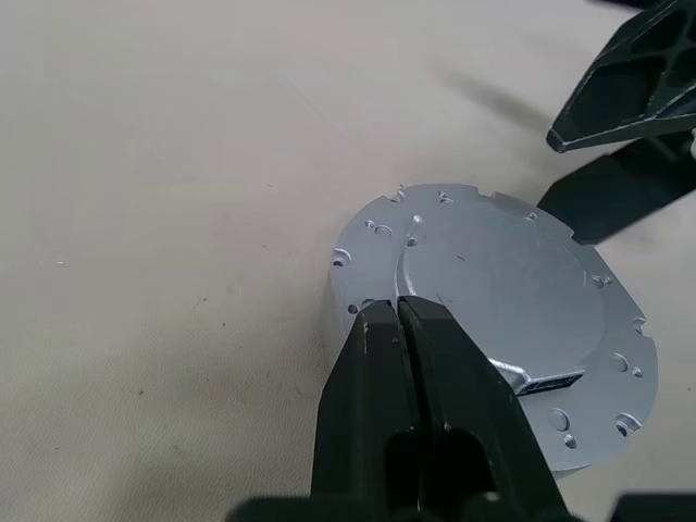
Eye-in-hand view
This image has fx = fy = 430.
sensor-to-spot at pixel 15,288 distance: 131 millimetres
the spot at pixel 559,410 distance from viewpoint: 108 millimetres
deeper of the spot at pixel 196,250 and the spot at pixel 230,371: the spot at pixel 196,250
